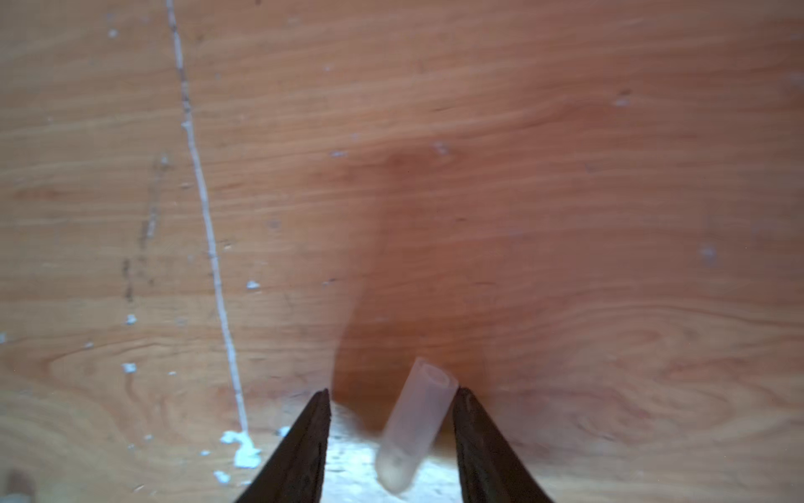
The side offset from the fingertips to the cap works out to 0.009 metres right.
To bring the jaws onto the cap vertically in the wrist view, the gripper should travel 0.004 metres down.
The image puts the cap at a depth of 0.093 metres.
